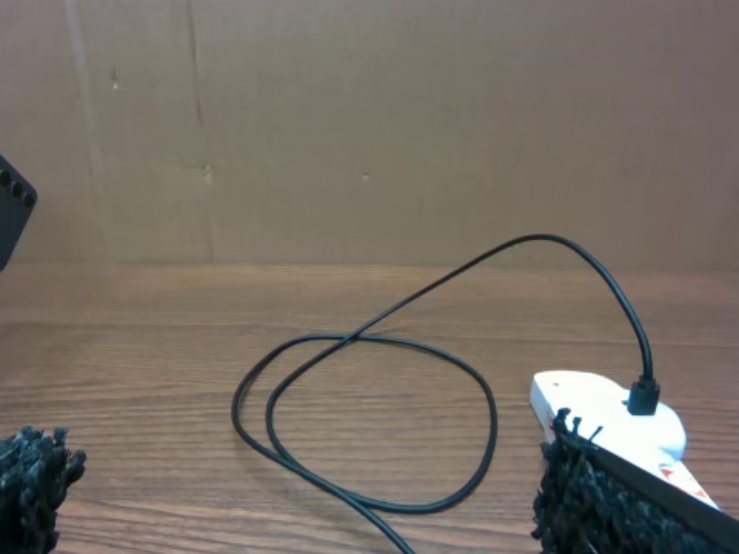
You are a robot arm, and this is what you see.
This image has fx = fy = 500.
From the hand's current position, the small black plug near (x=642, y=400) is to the right.
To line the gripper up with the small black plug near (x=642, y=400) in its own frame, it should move 19 cm right and 11 cm down.
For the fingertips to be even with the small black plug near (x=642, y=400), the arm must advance 16 cm.
